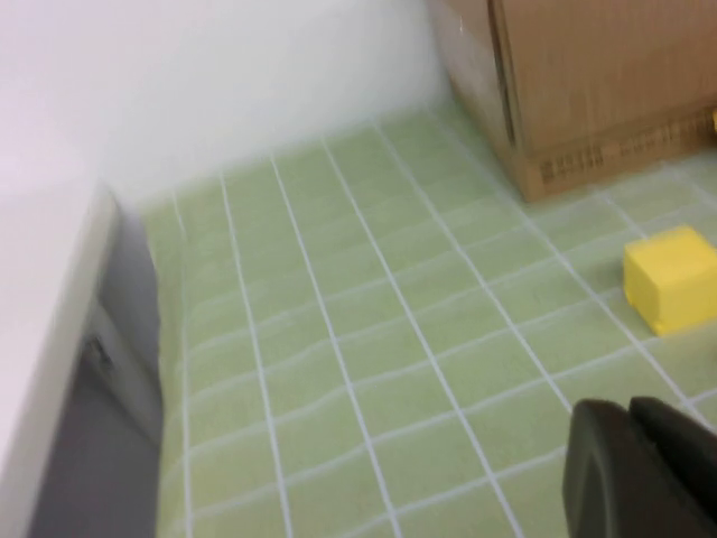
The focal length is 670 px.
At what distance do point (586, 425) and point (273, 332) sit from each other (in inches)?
13.90

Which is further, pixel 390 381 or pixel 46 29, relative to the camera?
pixel 46 29

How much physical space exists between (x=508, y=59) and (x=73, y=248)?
375mm

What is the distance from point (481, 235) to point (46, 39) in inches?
15.91

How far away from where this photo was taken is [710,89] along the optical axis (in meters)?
0.432

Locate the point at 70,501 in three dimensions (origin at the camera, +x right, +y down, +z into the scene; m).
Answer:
(-0.317, 0.249, 0.762)

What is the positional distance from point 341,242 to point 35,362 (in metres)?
0.224

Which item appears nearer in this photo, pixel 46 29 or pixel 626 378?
pixel 626 378

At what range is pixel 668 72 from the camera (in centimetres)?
42.0

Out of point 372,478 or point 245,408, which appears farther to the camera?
point 245,408

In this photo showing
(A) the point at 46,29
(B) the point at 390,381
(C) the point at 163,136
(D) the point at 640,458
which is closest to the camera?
(D) the point at 640,458

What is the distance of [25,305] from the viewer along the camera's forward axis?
20.09 inches

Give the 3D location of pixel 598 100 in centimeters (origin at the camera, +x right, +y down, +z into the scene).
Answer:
(15.2, -11.1, 42.5)

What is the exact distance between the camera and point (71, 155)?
64.3cm

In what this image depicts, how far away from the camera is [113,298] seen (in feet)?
2.418

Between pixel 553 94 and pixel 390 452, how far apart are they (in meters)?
0.238

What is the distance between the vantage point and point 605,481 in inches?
3.40

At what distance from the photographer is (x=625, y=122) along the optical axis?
1.445 ft

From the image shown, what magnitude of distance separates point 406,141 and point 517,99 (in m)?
0.193

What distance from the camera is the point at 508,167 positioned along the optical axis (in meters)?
0.505

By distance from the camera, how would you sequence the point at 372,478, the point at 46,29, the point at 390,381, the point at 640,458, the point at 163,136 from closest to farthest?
the point at 640,458
the point at 372,478
the point at 390,381
the point at 46,29
the point at 163,136

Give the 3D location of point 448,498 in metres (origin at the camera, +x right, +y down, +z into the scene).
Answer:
(0.044, 0.103, 0.319)

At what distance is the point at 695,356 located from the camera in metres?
0.345
